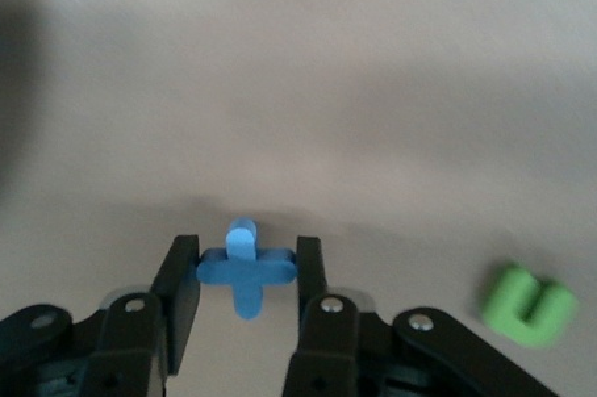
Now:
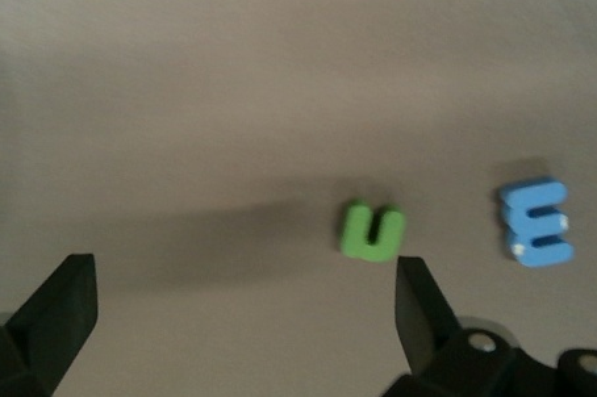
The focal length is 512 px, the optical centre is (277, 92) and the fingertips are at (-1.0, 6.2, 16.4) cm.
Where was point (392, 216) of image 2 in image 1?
[559, 293]
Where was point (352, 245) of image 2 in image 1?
[498, 317]
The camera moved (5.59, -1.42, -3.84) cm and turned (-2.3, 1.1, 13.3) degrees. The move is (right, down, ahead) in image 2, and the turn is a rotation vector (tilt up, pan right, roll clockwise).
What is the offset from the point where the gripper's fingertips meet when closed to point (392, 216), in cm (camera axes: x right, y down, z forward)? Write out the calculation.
Match in image 1: (559, 293)
Lens distortion: small
Without the rotation = (559, 293) rotated by (2.3, -1.1, -13.3) degrees = (578, 201)
Parallax in x = 578 − 392 = 186 px
Pixels from centre = 578 − 277 = 301 px
Depth = (focal length × move right − pixels from centre × move ahead) ÷ parallax = (512 × 5.59 − 301 × (-3.84)) ÷ 186 = (2862.08 − (-1155.84)) ÷ 186 = 4017.92 ÷ 186 = 21.6 cm
Right of the camera = (x − centre x) × depth ÷ focal length = (392 − 277) × 21.6 ÷ 512 = 4.9 cm
Down from the camera = (y − centre y) × depth ÷ focal length = (216 − 92) × 21.6 ÷ 512 = 5.2 cm
Offset = (right, down, depth) − fingertips = (4.9, 5.2, 21.6) − (-1.0, 6.2, 16.4) = (5.9, -1.0, 5.2) cm
Between the fingers? no
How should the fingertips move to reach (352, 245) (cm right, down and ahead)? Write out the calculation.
Match in image 1: (498, 317)
Lens distortion: small
Without the rotation = (498, 317) rotated by (2.3, -1.1, -13.3) degrees = (526, 237)
Parallax in x = 526 − 352 = 174 px
Pixels from centre = 526 − 277 = 249 px
Depth = (focal length × move right − pixels from centre × move ahead) ÷ parallax = (512 × 5.59 − 249 × (-3.84)) ÷ 174 = (2862.08 − (-956.16)) ÷ 174 = 3818.24 ÷ 174 = 21.9 cm
Right of the camera = (x − centre x) × depth ÷ focal length = (352 − 277) × 21.9 ÷ 512 = 3.2 cm
Down from the camera = (y − centre y) × depth ÷ focal length = (245 − 92) × 21.9 ÷ 512 = 6.5 cm
Offset = (right, down, depth) − fingertips = (3.2, 6.5, 21.9) − (-1.0, 6.2, 16.4) = (4.2, 0.3, 5.5) cm
Between the fingers? no
